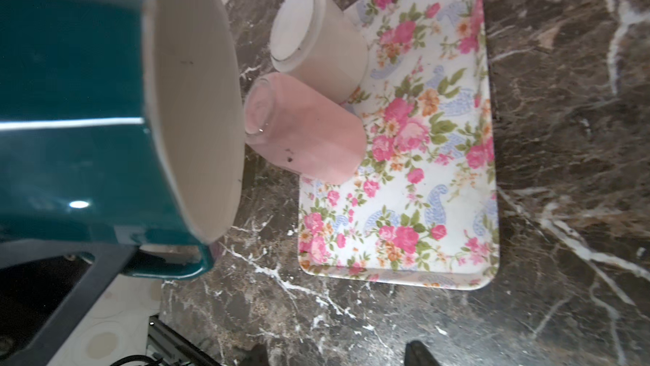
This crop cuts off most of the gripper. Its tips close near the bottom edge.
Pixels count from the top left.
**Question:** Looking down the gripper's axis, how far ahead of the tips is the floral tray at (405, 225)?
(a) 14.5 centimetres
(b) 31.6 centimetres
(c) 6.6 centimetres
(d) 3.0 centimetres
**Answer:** (a)

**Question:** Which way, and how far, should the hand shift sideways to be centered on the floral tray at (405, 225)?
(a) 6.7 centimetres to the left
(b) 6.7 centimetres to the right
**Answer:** (b)

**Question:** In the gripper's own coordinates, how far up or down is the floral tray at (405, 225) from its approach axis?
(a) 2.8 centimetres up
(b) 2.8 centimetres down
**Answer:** (b)

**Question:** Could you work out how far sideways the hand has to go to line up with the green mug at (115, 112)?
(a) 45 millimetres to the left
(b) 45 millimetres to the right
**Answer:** (a)

